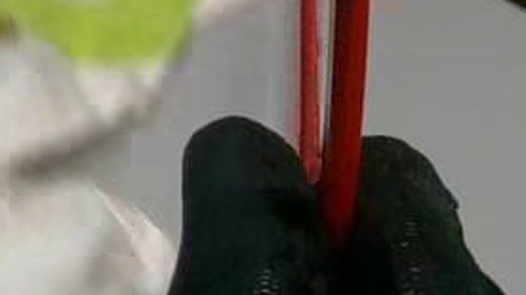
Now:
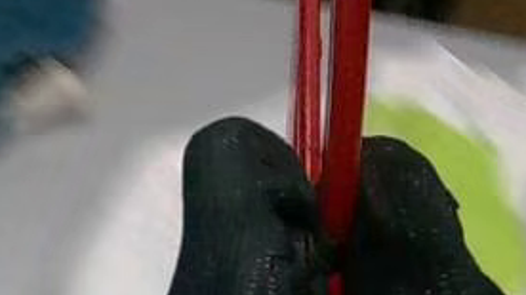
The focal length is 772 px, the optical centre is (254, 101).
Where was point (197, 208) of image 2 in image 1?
on the gripper
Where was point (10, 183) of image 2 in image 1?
out of view
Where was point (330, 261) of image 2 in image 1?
on the gripper
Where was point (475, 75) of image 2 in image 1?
out of view
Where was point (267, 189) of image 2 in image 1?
on the gripper
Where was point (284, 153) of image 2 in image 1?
on the gripper
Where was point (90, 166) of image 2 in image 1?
out of view
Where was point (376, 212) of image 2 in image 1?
on the gripper
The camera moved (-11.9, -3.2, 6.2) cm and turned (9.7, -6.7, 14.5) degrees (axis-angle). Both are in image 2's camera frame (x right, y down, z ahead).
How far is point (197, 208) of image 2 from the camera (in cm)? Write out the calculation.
In image 1: it moves with the camera, so can't triangulate
Depth ≈ 7.8 cm
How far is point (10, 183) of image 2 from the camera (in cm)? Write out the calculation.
In image 1: out of view, so can't triangulate
Depth ≈ 42.4 cm
